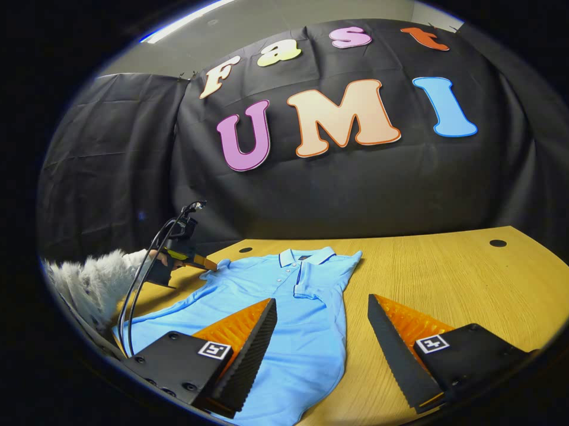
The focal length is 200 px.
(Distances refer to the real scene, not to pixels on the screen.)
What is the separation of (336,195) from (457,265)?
1.504 feet

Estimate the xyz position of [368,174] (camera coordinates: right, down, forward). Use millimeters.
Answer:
(268, -145, 562)

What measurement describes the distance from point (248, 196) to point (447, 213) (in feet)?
2.54

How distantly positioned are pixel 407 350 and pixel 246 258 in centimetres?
59.2

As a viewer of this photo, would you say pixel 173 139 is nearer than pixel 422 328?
No

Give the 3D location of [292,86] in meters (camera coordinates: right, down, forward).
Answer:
(0.000, -0.591, 0.615)

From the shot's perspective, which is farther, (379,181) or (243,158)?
(243,158)

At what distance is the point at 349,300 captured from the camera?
29.5cm

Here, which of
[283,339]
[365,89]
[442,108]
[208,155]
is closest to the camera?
[283,339]

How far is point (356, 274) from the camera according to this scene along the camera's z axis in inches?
15.14

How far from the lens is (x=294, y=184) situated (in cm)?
69.9

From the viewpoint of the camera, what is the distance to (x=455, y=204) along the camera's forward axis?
430 mm

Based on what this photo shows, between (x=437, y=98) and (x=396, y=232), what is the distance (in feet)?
1.90

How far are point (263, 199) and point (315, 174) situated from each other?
0.25 meters

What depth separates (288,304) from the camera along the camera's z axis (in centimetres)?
33.0

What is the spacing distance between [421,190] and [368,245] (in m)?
0.27

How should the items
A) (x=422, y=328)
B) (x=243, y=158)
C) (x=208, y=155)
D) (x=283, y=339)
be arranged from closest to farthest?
(x=422, y=328)
(x=283, y=339)
(x=243, y=158)
(x=208, y=155)

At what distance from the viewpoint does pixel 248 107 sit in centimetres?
70.9

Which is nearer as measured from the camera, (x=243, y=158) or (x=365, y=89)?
(x=365, y=89)

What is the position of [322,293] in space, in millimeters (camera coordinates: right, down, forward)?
(68, 175, 327)

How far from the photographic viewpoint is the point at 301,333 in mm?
242

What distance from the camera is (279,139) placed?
67.6cm

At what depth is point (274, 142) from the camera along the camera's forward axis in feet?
2.26
